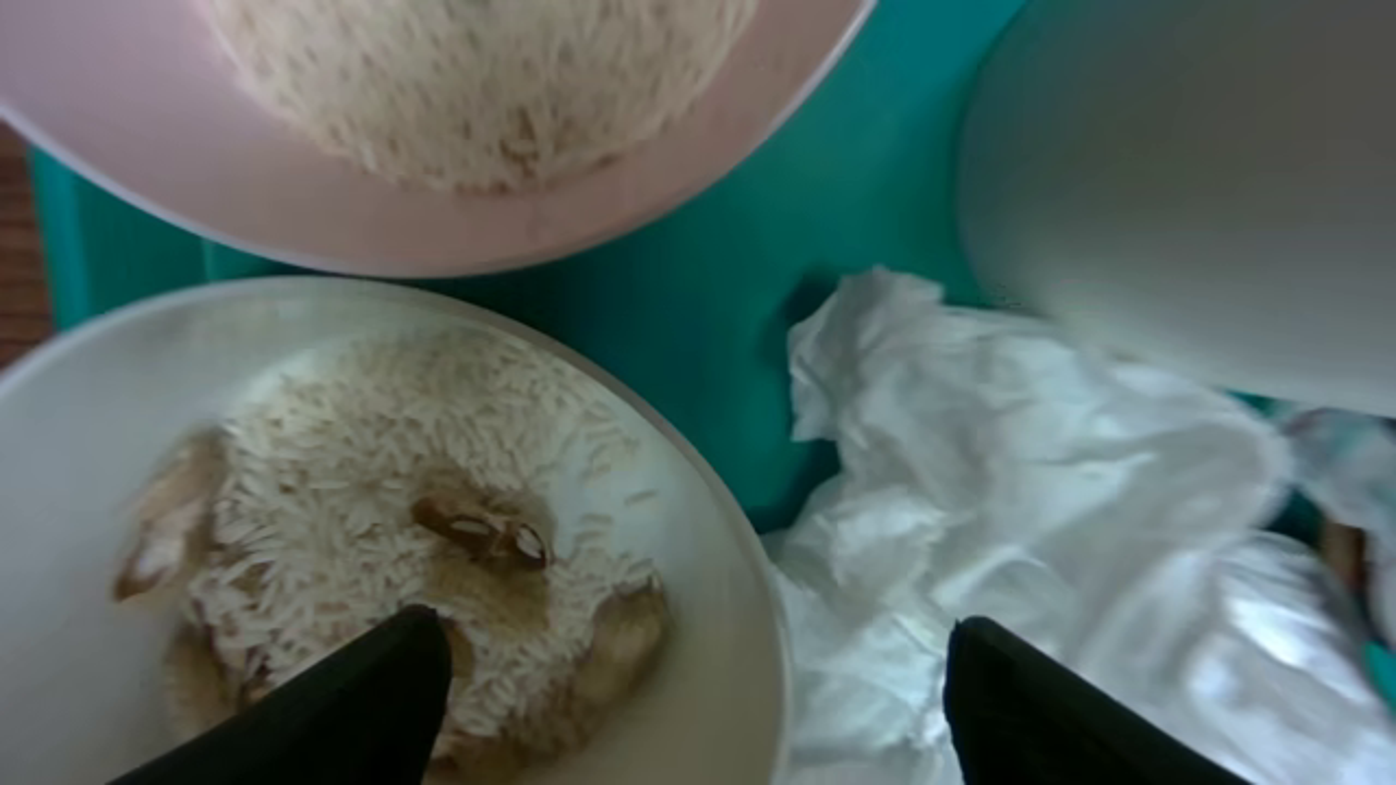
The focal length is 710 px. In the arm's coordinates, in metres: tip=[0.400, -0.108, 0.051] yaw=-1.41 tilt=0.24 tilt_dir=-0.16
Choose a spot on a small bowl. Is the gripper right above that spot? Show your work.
Small bowl: pixel (138, 378)
Where the gripper would land: (679, 526)
Offset right in the picture: about -0.082 m
Offset up in the picture: about 0.032 m
Picture right, in the arm's axes = (cos(yaw), sin(yaw)) = (cos(-1.41), sin(-1.41)) = (0.160, -0.987)
Picture up, in the arm's axes = (-sin(yaw), cos(yaw)) = (0.987, 0.160)
Move = offset right * picture right + offset up * picture up = -0.082 * (0.160, -0.987) + 0.032 * (0.987, 0.160) = (0.018, 0.086) m
New position = tip + move = (0.400, -0.108) + (0.018, 0.086) = (0.418, -0.022) m
Length of the move = sqrt(0.018^2 + 0.086^2) = 0.088 m
Lined up (within 0.02 m)? 0.088 >= 0.02, so no
